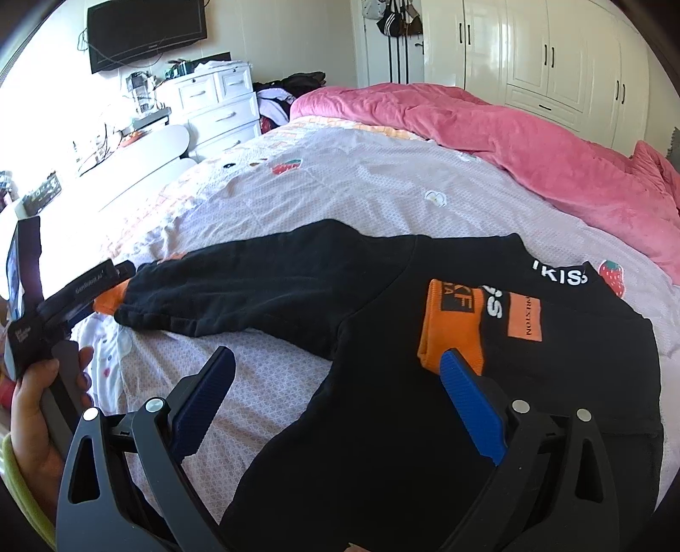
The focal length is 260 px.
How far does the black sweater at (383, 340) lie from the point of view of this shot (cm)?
18.8 cm
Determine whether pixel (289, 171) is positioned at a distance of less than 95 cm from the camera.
yep
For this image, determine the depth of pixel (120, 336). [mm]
215 mm
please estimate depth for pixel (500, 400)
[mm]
69 mm
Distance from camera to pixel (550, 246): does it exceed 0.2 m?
yep
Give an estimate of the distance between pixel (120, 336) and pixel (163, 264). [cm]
10.2 cm
